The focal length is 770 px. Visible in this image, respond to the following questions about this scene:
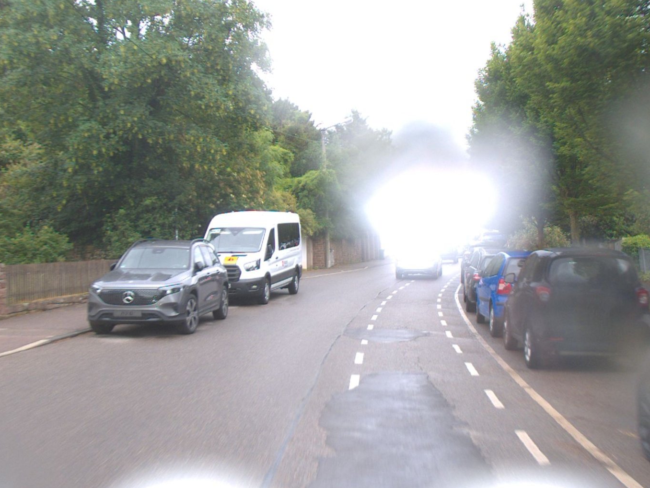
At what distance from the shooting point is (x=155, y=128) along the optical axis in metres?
23.9

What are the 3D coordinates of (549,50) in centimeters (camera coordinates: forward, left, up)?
(1167, -341, 280)

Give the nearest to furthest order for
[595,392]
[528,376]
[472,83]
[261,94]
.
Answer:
[595,392], [528,376], [472,83], [261,94]

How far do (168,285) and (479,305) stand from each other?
678 cm

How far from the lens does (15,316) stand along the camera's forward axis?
1670 cm

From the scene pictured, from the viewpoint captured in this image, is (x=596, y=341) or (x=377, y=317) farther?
(x=377, y=317)

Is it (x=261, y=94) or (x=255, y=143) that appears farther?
(x=255, y=143)

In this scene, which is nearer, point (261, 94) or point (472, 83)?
point (472, 83)

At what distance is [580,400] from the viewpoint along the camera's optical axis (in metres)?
8.02

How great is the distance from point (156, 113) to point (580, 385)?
20230 millimetres

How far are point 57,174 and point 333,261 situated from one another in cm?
2558

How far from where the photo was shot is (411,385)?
8859 millimetres

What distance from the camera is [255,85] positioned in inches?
1118

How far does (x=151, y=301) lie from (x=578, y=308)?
715 cm

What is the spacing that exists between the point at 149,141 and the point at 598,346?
674 inches

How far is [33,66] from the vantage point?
25.3m

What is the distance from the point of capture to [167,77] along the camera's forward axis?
25209 millimetres

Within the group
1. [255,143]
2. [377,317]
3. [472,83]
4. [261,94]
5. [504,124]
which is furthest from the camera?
[255,143]

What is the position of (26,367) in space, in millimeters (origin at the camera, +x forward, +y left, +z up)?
(10478, 4003, -1572)

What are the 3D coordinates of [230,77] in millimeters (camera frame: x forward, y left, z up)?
(25819, 3131, 5264)

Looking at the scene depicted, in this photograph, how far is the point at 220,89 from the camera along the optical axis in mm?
24587

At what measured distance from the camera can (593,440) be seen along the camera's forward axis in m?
6.37

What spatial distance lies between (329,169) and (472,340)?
36563 millimetres
